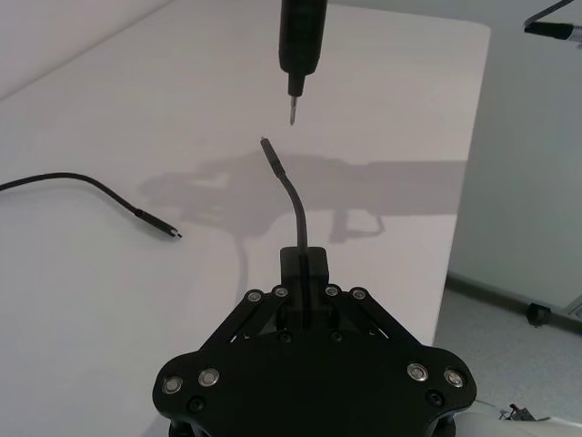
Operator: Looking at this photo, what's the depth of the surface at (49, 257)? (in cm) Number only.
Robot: 28.1
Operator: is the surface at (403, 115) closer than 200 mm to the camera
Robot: no
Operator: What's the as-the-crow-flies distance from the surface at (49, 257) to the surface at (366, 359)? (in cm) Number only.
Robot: 27.5
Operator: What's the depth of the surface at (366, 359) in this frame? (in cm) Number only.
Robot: 11.0
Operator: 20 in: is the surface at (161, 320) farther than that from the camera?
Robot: no
